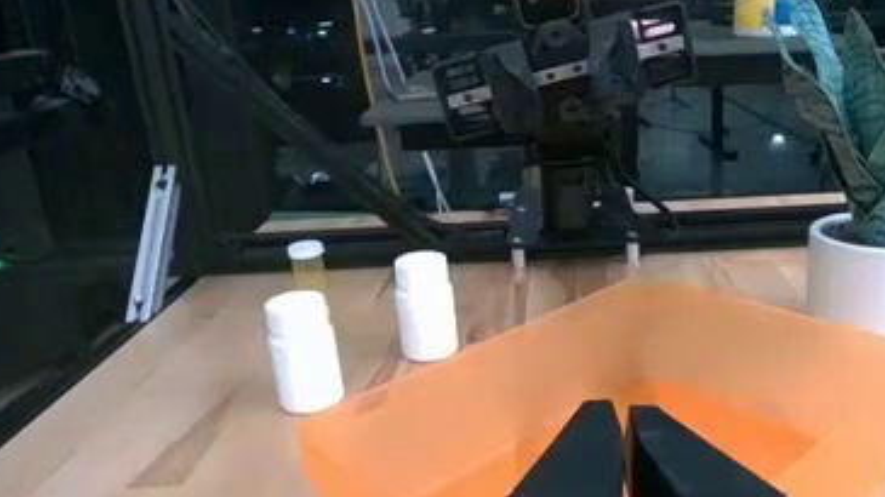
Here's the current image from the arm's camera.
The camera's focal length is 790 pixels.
lateral correction for the white bottle at [427, 304]: left
the white bottle at [427, 304] along-axis offset from the jaw tips: 0.407 metres
